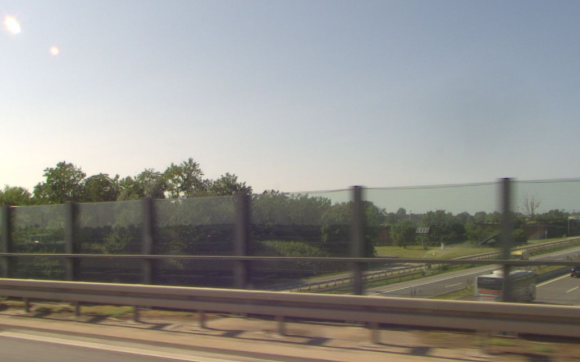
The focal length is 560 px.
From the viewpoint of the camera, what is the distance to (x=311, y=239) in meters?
8.85

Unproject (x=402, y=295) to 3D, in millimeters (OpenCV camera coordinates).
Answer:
(1612, 1609, 8163)

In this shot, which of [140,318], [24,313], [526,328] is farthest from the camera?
[24,313]

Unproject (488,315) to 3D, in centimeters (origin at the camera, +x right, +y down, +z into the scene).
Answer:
(219, 145, 637)

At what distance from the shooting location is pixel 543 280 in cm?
742

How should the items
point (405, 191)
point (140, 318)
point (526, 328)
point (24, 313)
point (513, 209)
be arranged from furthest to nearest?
point (24, 313)
point (140, 318)
point (405, 191)
point (513, 209)
point (526, 328)

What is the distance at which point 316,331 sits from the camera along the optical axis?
8064 mm

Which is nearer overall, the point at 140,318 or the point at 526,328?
the point at 526,328

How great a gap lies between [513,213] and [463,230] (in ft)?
2.24

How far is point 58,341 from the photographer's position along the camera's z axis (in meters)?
7.75

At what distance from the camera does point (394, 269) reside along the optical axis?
27.4ft

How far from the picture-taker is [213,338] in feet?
25.2

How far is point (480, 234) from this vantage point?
7753 millimetres

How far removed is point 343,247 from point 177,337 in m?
2.81

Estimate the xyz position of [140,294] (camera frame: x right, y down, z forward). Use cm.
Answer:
(-234, 171, 842)

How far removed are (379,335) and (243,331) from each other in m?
2.05

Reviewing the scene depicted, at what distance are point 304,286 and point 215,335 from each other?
167 centimetres

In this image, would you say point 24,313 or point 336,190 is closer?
point 336,190

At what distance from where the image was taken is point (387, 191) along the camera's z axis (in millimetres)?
8405

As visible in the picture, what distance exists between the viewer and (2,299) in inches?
450

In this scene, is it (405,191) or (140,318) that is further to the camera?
(140,318)

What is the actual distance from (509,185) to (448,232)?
3.25 ft

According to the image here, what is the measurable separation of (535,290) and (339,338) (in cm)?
259
